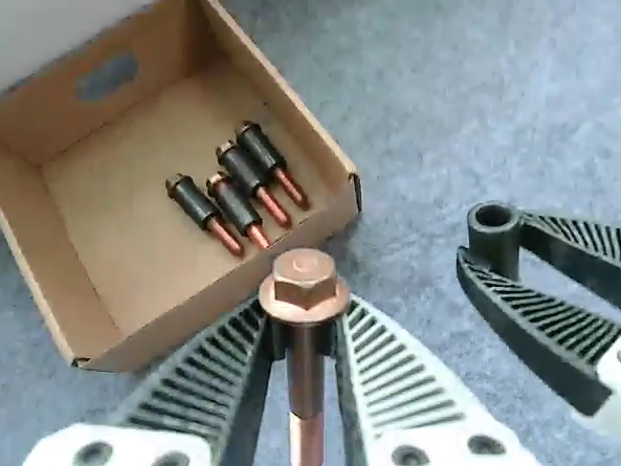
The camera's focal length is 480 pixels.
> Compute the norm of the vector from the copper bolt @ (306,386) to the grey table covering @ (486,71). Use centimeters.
29.6 cm.
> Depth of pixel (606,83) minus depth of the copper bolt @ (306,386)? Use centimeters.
21.0 cm.
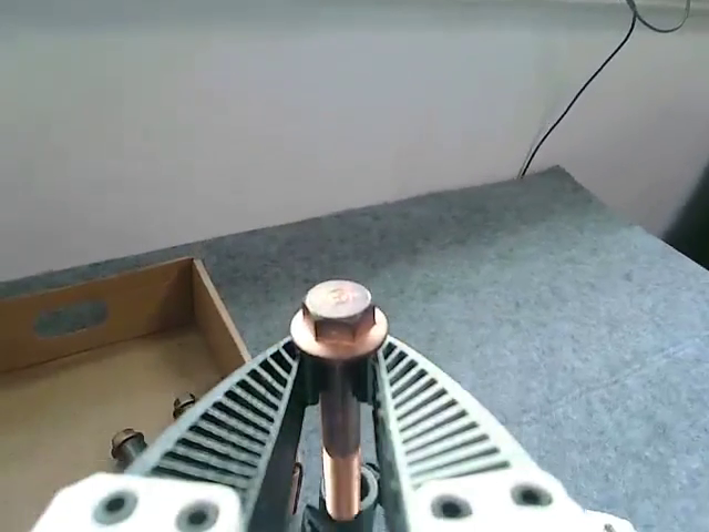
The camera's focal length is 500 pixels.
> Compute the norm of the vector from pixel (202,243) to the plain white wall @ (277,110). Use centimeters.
14.1 cm.
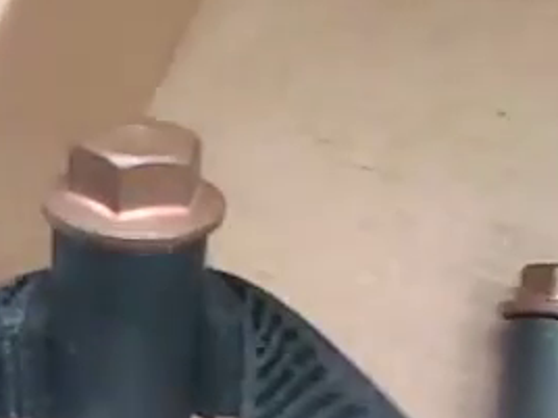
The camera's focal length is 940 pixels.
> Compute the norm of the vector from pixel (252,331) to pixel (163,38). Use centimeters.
10.6 cm.
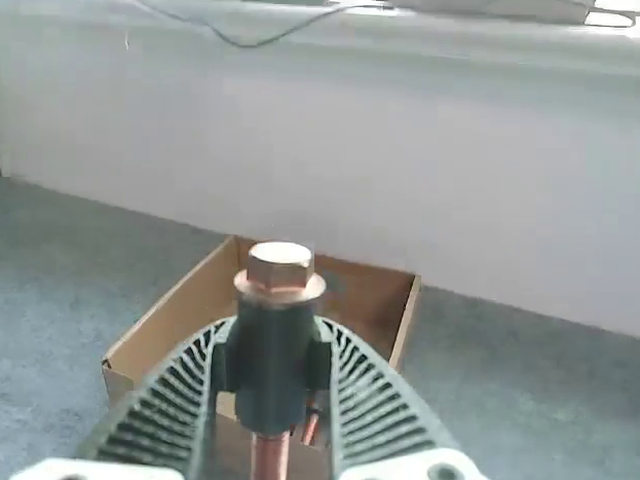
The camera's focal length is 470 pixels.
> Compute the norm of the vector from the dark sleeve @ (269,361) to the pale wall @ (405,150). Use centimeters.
36.0 cm.
